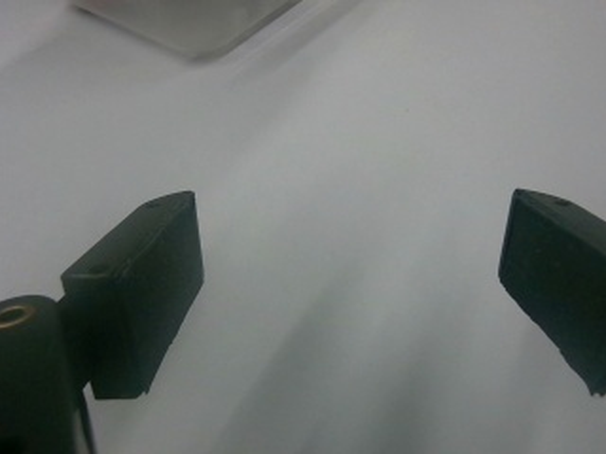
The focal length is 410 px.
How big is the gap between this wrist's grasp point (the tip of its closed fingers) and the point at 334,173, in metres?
0.066

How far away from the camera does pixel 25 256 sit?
0.156 metres

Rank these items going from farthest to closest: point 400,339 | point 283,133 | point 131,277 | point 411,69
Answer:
1. point 411,69
2. point 283,133
3. point 400,339
4. point 131,277

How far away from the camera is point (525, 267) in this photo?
0.091 m

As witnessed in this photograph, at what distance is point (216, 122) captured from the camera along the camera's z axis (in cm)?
19.4

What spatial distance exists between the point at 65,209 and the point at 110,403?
3.30 inches

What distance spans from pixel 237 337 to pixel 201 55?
0.161m

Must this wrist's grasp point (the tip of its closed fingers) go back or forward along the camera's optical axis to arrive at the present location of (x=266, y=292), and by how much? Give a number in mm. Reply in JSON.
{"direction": "forward", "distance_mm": 34}

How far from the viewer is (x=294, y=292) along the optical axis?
14.1 centimetres

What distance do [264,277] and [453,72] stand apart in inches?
5.77

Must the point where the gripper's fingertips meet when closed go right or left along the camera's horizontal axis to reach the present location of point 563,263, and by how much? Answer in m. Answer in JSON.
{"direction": "right", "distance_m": 0.042}

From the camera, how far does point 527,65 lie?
0.208 m

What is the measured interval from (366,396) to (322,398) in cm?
1.3

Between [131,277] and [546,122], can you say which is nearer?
[131,277]

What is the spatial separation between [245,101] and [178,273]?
0.428 feet

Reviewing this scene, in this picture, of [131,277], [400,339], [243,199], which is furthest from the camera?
[243,199]

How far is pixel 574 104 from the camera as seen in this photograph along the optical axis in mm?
188

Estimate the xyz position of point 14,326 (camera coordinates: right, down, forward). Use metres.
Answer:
(-0.045, 0.015, 0.066)

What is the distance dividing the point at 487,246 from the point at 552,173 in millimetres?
50

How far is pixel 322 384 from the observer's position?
122 mm

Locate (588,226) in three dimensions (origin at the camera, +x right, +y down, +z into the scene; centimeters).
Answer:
(5.6, 0.0, 7.8)

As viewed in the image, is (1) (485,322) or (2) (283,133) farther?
(2) (283,133)

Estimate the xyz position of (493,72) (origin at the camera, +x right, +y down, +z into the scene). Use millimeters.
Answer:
(98, -79, 205)

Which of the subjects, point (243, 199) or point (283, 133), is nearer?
point (243, 199)

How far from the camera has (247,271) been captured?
0.481 feet

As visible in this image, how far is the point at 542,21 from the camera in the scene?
0.232 meters

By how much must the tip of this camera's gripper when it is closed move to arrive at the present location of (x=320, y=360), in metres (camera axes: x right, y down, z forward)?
(-0.005, 0.046, 0.019)
